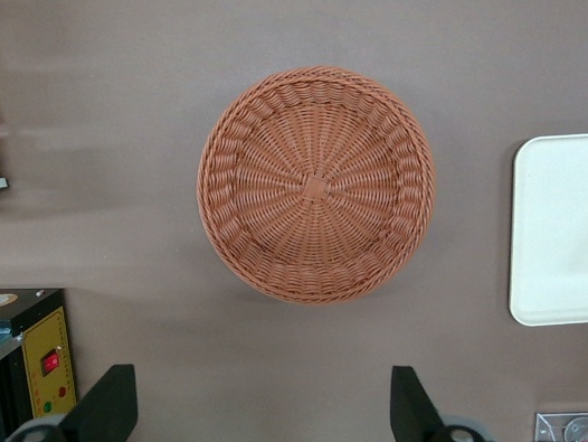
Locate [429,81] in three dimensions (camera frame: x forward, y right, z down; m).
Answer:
(0.564, 0.176, -0.181)

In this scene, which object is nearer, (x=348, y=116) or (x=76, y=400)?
(x=348, y=116)

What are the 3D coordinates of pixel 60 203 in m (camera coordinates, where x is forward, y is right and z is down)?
(0.602, -0.323, -0.025)

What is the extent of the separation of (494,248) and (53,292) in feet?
2.019

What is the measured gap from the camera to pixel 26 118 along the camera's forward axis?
1.914 ft

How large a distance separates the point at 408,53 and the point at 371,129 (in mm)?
108

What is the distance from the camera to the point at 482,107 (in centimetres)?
56.8

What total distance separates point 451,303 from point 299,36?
42.0 cm

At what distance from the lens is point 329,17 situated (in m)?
0.553

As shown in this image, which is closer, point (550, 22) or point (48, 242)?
point (550, 22)

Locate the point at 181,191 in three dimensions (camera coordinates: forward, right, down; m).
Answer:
(0.596, -0.153, -0.039)

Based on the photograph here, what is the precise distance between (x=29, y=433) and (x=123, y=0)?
579mm

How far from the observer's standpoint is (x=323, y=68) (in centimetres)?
50.8

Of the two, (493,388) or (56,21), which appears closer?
(56,21)

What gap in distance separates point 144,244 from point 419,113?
41.5 cm

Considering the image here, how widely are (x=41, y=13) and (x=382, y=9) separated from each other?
0.433 meters

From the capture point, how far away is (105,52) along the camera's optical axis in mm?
567

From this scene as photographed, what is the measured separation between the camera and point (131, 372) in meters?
0.147

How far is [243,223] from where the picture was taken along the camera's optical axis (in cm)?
58.9

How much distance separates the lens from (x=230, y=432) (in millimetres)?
658

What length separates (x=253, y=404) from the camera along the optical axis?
25.53 inches
